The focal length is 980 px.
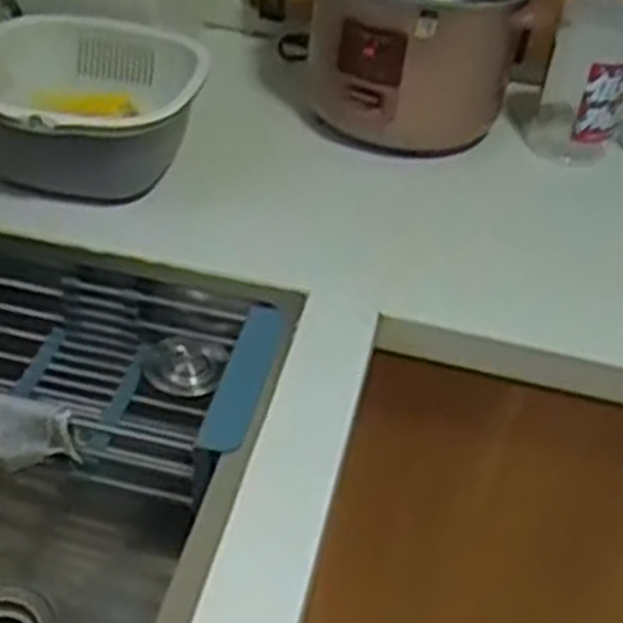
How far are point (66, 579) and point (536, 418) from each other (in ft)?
1.648

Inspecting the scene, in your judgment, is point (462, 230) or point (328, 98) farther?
point (462, 230)

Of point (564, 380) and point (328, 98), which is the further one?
point (328, 98)

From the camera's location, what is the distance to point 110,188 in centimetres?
100.2

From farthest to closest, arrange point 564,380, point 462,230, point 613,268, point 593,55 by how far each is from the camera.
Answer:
point 613,268
point 462,230
point 593,55
point 564,380

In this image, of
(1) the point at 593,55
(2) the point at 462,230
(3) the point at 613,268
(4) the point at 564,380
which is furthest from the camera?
(3) the point at 613,268

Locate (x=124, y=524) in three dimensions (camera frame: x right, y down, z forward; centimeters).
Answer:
(-19.9, 22.6, 103.1)

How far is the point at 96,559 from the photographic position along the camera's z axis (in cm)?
100.3

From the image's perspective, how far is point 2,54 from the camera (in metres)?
1.056

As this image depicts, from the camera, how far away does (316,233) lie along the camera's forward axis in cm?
122.2

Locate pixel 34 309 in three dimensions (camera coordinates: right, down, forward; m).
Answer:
(-0.271, -0.002, 0.952)

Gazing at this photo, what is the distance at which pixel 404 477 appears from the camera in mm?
1116

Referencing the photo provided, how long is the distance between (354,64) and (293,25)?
0.255m

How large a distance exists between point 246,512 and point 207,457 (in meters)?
0.512

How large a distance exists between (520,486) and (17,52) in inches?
28.21

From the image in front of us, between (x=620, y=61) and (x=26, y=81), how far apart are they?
641 mm

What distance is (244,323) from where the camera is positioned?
890mm

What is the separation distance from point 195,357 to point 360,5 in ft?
1.286

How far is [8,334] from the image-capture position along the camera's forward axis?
3.144 ft

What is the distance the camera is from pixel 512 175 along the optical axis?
1.190m

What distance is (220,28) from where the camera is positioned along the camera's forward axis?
4.169ft

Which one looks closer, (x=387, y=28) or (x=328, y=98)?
(x=387, y=28)

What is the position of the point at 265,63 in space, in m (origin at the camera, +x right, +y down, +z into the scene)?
(-0.057, -0.308, 1.228)
